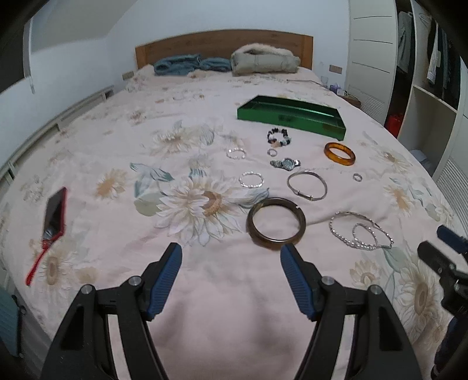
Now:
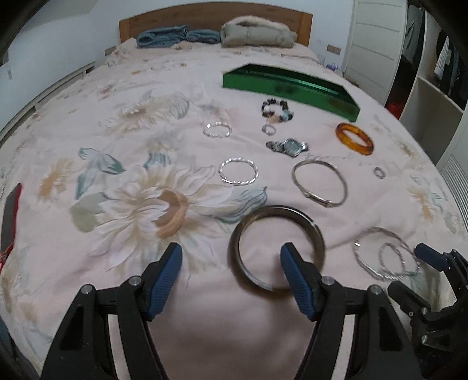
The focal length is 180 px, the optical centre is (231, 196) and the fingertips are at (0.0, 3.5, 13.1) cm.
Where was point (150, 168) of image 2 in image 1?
[193, 178]
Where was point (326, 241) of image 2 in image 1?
[307, 219]
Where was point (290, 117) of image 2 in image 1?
[288, 142]
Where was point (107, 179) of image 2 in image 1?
[160, 184]
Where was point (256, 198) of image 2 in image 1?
[262, 194]
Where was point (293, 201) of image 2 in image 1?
[286, 196]
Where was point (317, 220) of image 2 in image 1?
[302, 206]
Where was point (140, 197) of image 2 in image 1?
[190, 194]
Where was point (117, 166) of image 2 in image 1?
[167, 176]
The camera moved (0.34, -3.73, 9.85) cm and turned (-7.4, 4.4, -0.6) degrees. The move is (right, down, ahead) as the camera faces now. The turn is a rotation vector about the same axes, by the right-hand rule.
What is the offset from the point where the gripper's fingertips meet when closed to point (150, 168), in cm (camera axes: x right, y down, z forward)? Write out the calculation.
Match in image 1: (193, 178)
Lens distortion: too large to triangulate
Depth by eye ~ 17.6 cm
Right of the camera ~ -8.6 cm
Down from the camera ~ -3.0 cm
Offset = (right, down, depth) - fingertips = (-8.6, -3.0, 17.6) - (0.0, 3.5, 13.1) = (-8.6, -6.5, 4.5) cm
Between the fingers? no
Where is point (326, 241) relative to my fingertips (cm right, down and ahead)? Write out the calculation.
Match in image 1: (307, 219)
Lens distortion: too large to triangulate
Depth by eye ~ 13.7 cm
Right of the camera ~ 8.2 cm
Down from the camera ~ 3.8 cm
Offset = (right, down, depth) - fingertips = (8.2, 3.8, 13.7) - (0.0, 3.5, 13.1) = (8.2, 0.3, 0.6) cm
Between the fingers? no
